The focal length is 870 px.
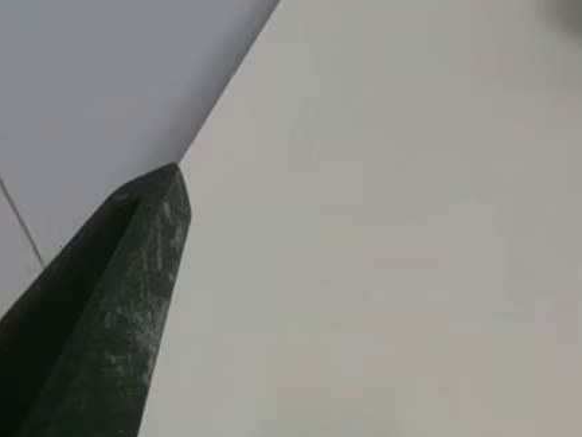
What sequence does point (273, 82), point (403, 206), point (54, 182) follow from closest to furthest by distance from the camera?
point (54, 182) → point (403, 206) → point (273, 82)

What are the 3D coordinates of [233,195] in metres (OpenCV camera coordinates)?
(-0.027, -0.012, 0.449)

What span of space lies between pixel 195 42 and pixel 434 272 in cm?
20.2

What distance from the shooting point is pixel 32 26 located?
367mm

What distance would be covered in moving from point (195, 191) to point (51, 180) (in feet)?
0.261

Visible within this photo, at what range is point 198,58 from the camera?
0.508 m

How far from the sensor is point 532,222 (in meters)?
0.405

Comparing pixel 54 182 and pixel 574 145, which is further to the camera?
pixel 574 145

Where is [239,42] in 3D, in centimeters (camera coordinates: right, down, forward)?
(-2.9, -11.1, 56.0)

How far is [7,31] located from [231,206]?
135mm

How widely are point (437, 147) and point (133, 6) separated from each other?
0.165m

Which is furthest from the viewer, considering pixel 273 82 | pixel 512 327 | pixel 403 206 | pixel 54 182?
pixel 273 82

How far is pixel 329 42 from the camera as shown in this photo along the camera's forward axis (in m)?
0.535

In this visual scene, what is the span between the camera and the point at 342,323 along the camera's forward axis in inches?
14.95

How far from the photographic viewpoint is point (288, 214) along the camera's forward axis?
17.06 inches

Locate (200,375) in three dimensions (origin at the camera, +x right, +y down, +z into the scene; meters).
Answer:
(-0.035, 0.065, 0.372)

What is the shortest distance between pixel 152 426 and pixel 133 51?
0.185 meters

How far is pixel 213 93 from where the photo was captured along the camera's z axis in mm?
536

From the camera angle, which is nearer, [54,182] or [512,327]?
[512,327]

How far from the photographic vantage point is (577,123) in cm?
45.1

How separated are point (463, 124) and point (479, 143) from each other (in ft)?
0.059

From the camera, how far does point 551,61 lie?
494 millimetres

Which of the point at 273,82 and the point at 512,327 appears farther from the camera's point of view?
the point at 273,82
